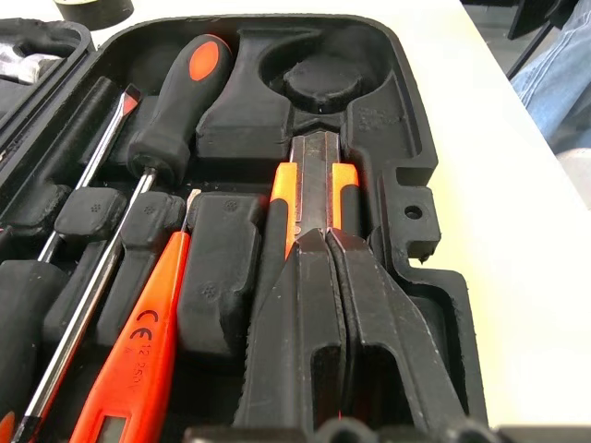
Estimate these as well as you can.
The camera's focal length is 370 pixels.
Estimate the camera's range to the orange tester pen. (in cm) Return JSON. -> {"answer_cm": 8.7}
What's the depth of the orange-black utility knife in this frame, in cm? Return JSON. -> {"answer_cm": 12.1}
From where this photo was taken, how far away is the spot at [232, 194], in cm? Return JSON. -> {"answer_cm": 11.8}
